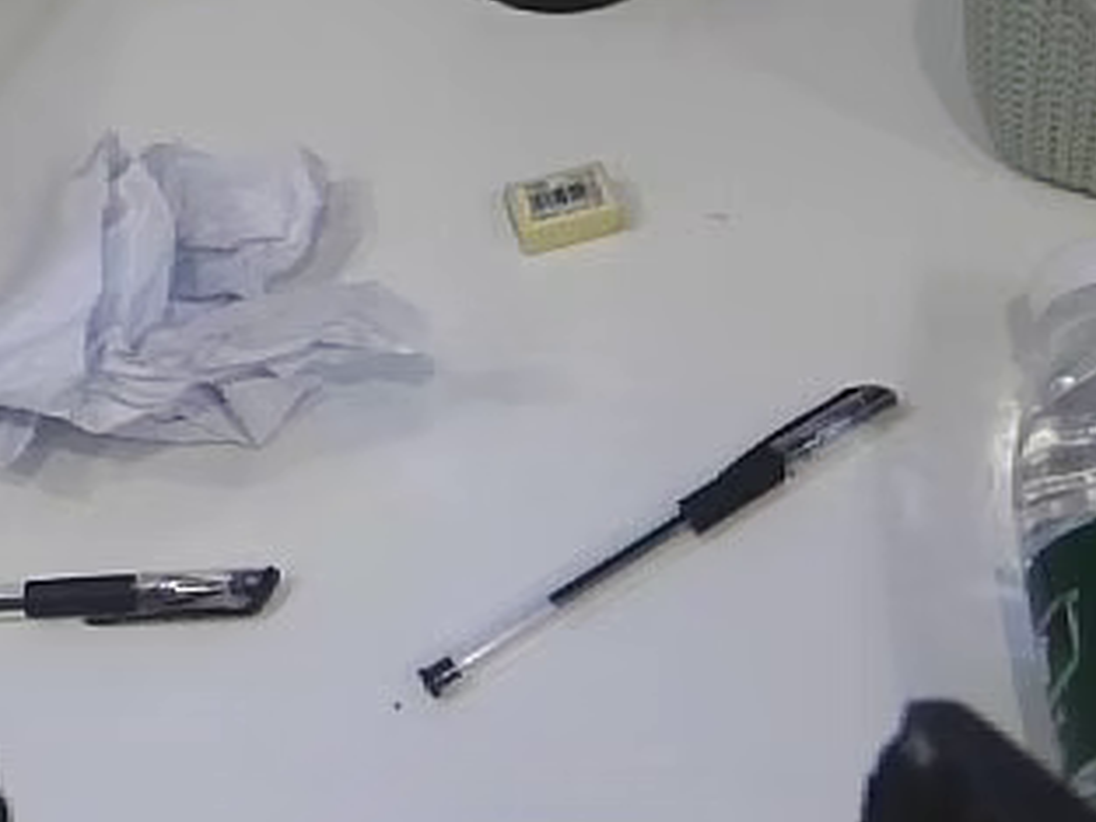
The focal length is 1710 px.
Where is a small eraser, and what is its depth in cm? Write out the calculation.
Position in the image: (562, 208)
Edges: (513, 223), (618, 193)
Apparent size = √((618 − 513)² + (223 − 193)²) = 109 px
True size ≈ 3.3 cm
Distance = focal length × true size ÷ apparent size = 1710 × 3.3 ÷ 109 = 51.8 cm
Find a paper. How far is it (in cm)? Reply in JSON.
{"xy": [173, 323], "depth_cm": 46.4}
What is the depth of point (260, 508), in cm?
47.9
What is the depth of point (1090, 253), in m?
0.445
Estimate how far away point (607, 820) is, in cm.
40.8
